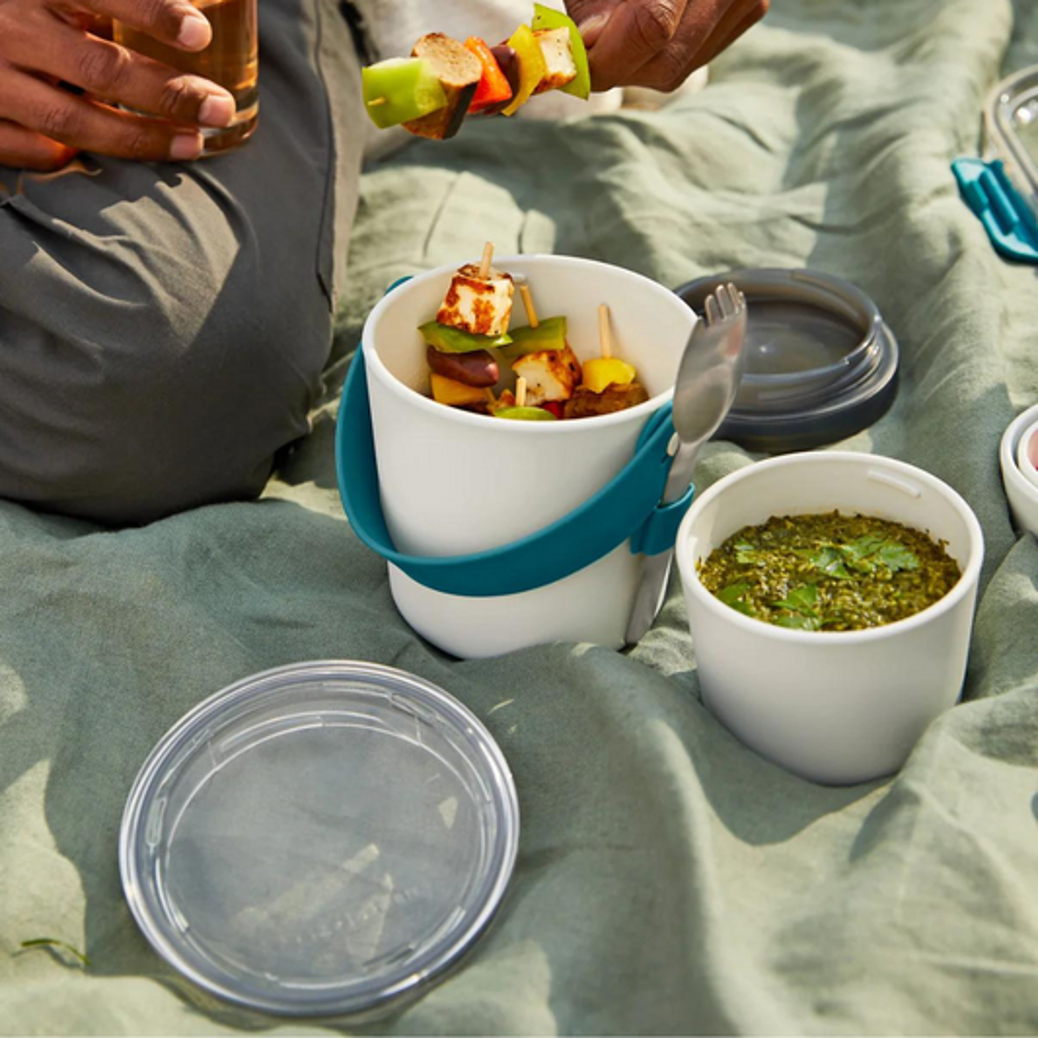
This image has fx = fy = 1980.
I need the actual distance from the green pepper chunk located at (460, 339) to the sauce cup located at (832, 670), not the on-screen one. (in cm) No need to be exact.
17 centimetres

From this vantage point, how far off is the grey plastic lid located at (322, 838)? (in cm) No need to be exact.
61 centimetres

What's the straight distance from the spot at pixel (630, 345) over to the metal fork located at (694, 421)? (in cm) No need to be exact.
8 centimetres

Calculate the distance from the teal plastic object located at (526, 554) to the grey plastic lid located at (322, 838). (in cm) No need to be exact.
11 centimetres

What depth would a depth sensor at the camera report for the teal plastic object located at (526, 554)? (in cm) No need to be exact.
63 centimetres

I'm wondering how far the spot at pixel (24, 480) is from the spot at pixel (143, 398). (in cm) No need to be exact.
5 centimetres

